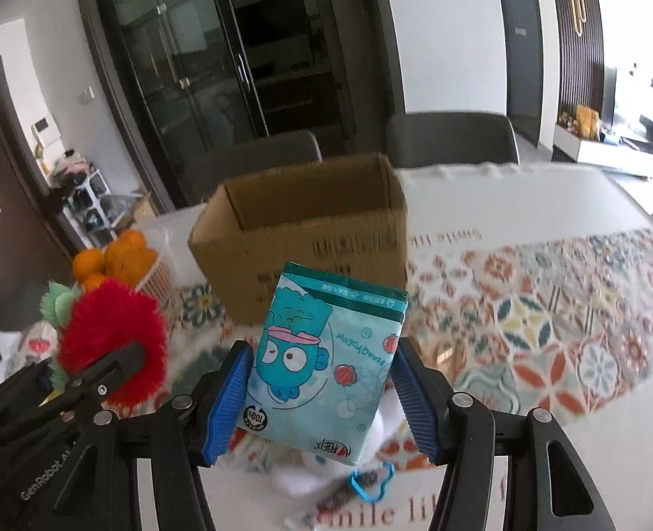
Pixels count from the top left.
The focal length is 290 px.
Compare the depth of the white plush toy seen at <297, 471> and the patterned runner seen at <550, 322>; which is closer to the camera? white plush toy
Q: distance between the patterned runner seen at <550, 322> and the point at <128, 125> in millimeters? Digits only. 1950
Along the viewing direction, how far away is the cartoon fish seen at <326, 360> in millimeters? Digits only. 96
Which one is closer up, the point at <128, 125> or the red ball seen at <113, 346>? red ball seen at <113, 346>
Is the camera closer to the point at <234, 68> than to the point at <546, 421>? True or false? False
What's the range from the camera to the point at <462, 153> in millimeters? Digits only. 634
